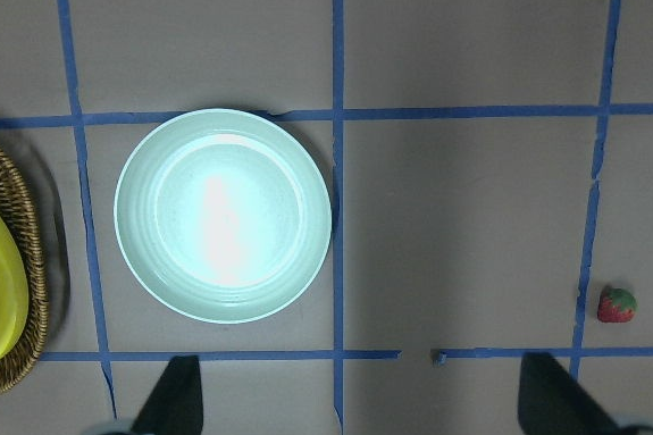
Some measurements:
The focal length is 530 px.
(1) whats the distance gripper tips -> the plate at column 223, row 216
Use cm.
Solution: 35.6 cm
